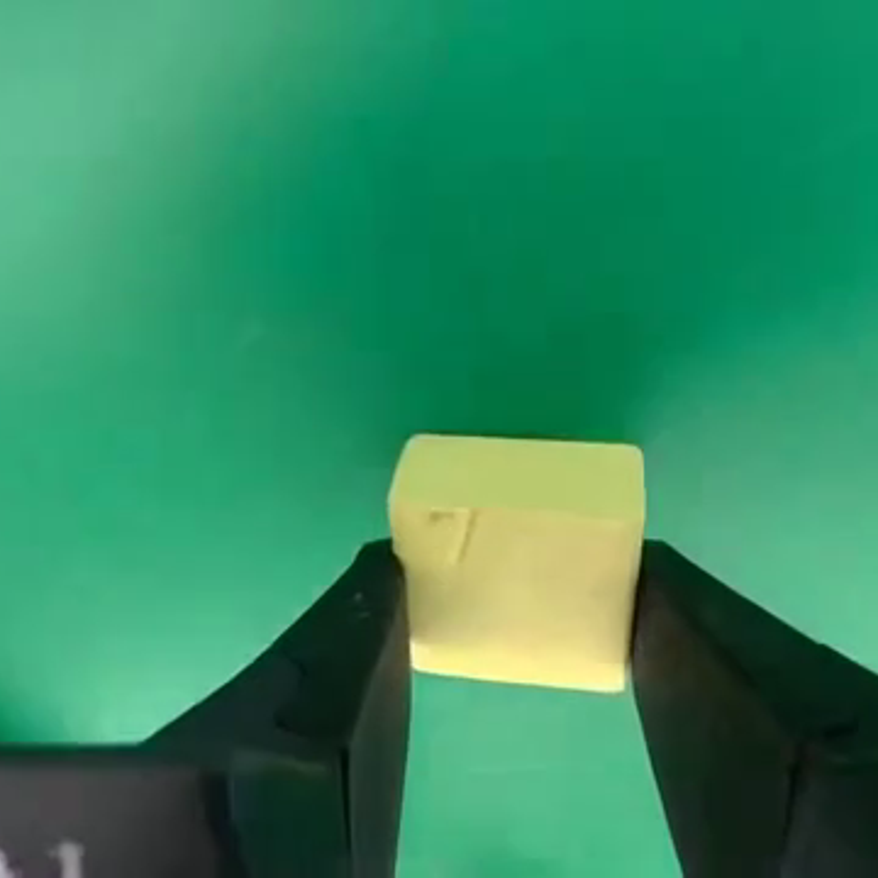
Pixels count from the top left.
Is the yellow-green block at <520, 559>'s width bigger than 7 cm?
no
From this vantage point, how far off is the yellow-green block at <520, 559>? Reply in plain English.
Along the camera's viewing axis, the yellow-green block at <520, 559> is 95 mm out.
